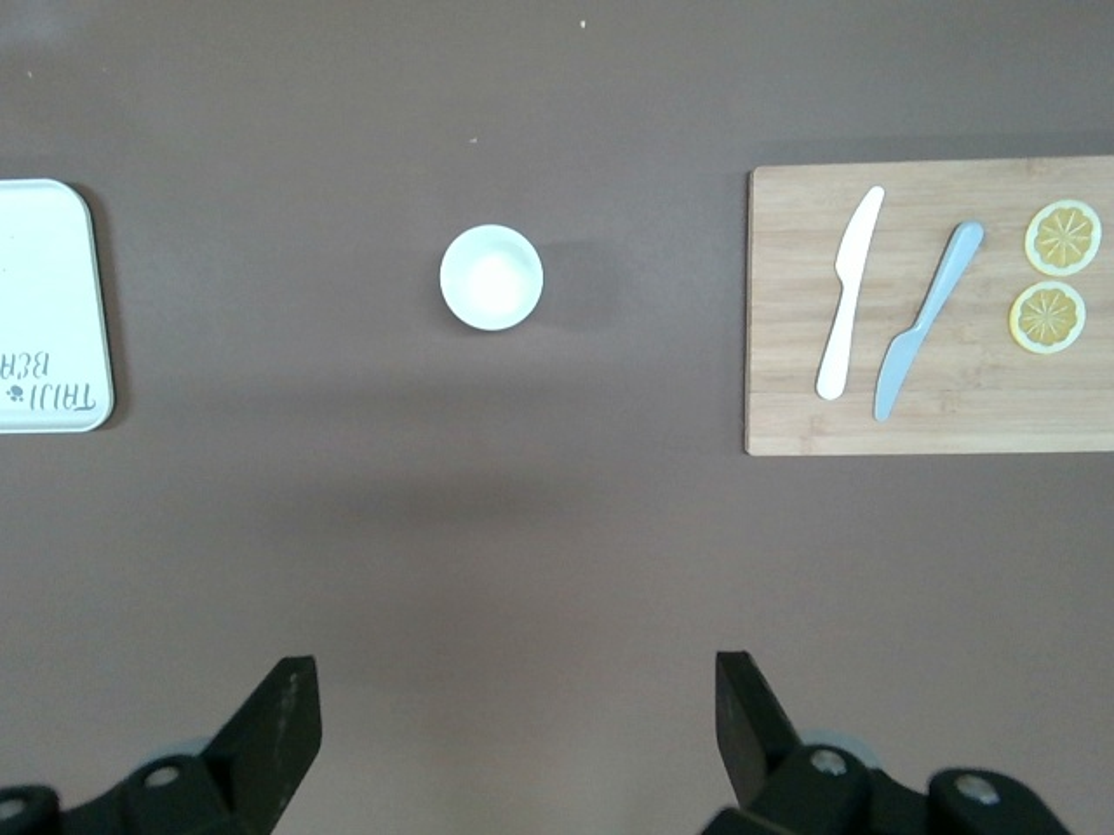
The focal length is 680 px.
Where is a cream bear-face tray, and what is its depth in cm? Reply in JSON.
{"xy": [56, 378], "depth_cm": 60.8}
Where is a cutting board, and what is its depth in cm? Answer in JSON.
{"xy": [977, 392], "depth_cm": 55.9}
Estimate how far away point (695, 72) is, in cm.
54.5
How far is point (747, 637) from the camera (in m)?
0.62
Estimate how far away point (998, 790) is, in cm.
9.2
